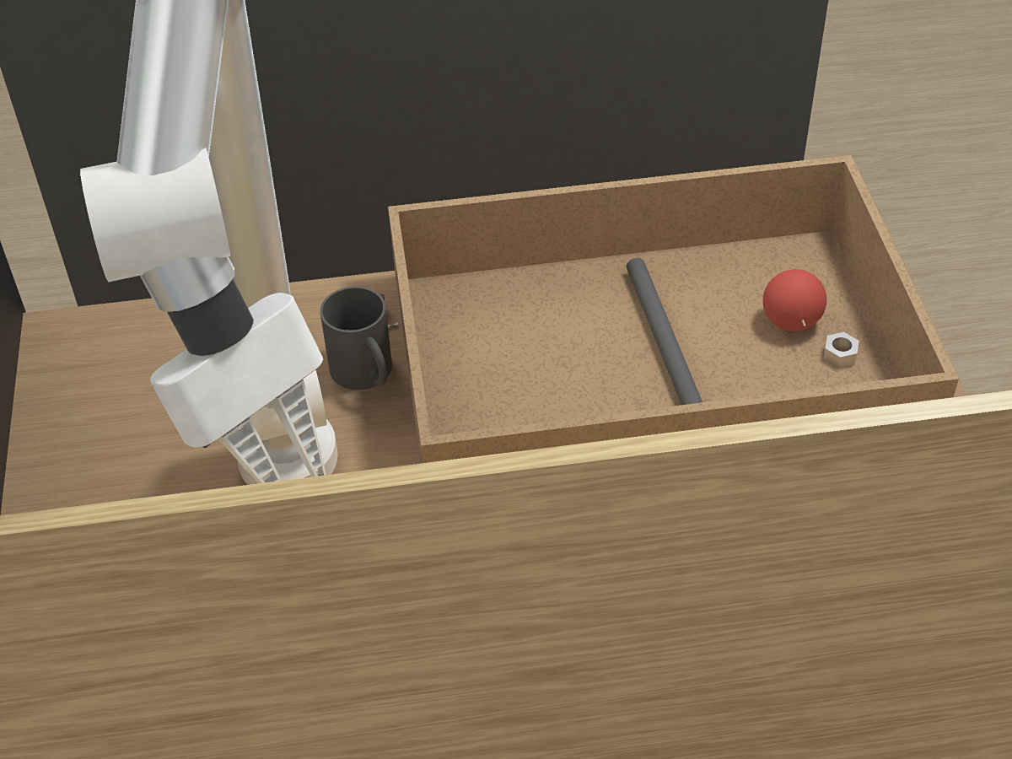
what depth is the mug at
Close to 1.78 m.
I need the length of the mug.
I make the mug about 0.13 m.
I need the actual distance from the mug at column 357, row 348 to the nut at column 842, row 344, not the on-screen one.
They're about 0.60 m apart.
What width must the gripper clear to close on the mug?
About 0.08 m.
